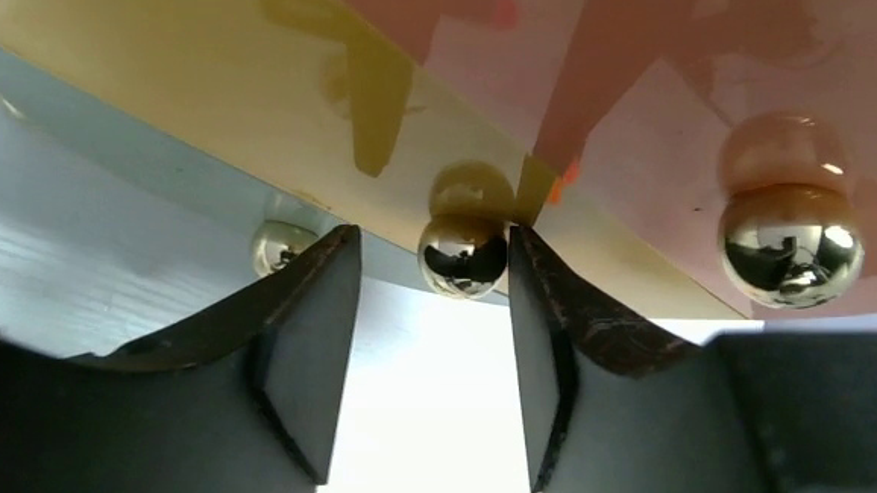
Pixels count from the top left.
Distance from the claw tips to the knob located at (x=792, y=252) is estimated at 8.0 cm.
